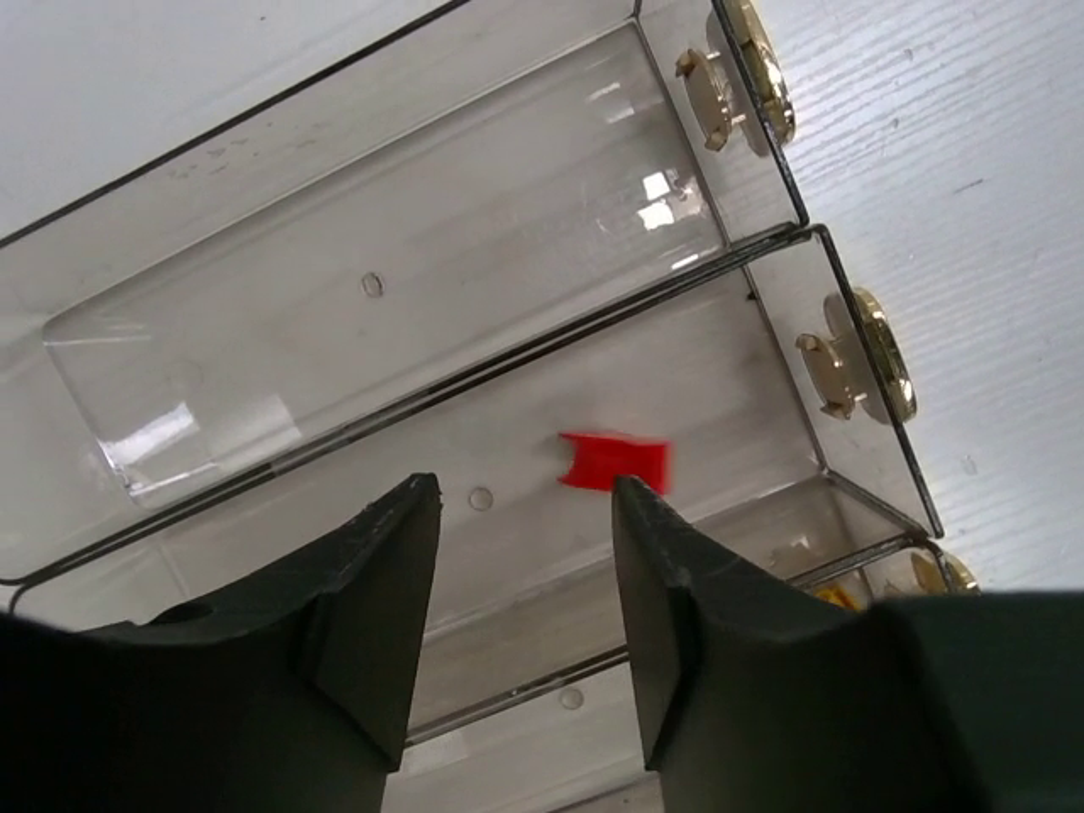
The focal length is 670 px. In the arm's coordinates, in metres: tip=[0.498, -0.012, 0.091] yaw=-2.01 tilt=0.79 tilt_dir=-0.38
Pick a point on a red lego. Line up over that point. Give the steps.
Red lego: at (613, 463)
Where the gripper would land: (543, 444)
Error right in the image ≈ 0.023 m
Error up in the image ≈ -0.007 m
Image right, in the arm's axes = (cos(yaw), sin(yaw)) = (cos(-2.01), sin(-2.01)) = (-0.425, -0.905)
Image up, in the arm's axes = (-sin(yaw), cos(yaw)) = (0.905, -0.425)
Move = error right * image right + error up * image up = 0.023 * (-0.425, -0.905) + (-0.007) * (0.905, -0.425) = (-0.016, -0.018) m
New position = tip + move = (0.498, -0.012) + (-0.016, -0.018) = (0.482, -0.030) m
Length of the move = sqrt((-0.016)^2 + (-0.018)^2) = 0.024 m
Lined up to begin with (within 0.02 m)? 0.024 >= 0.02, so no
